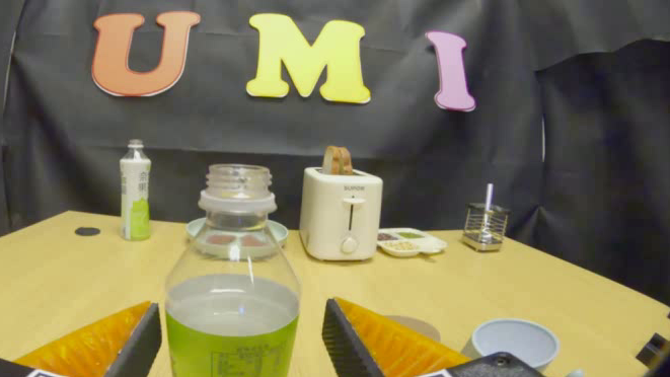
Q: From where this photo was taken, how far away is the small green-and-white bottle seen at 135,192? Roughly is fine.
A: Roughly 48 centimeters.
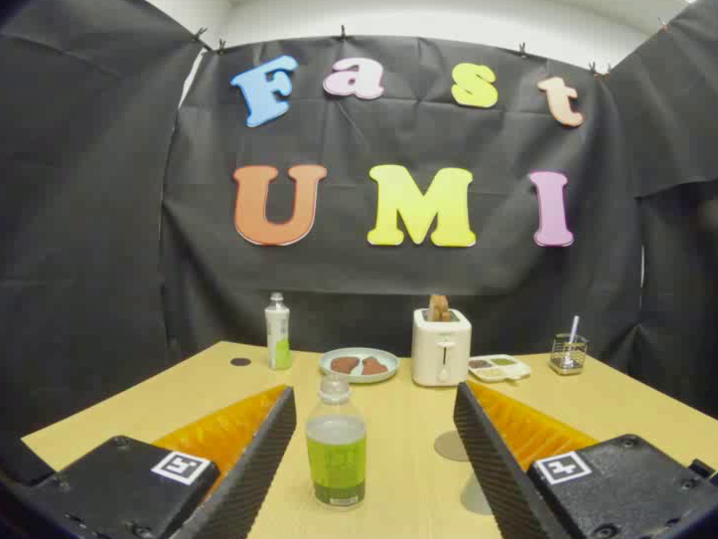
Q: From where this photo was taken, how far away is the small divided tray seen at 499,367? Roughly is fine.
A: Roughly 70 centimeters.
